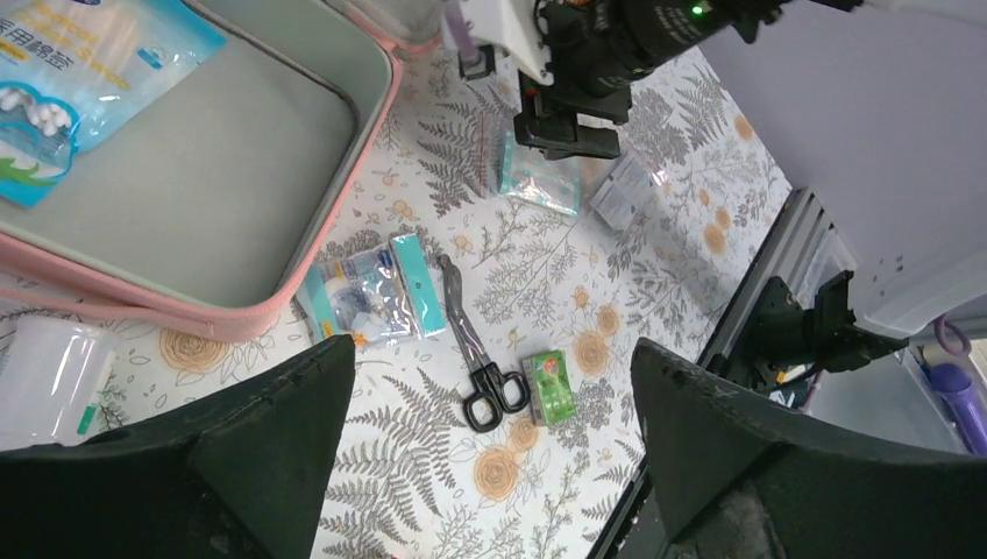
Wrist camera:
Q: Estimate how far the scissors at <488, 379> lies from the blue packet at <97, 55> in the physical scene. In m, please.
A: Approximately 0.341 m
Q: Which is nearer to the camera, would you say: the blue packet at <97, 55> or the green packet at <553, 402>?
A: The blue packet
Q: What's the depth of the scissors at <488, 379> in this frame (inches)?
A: Approximately 16.2 in
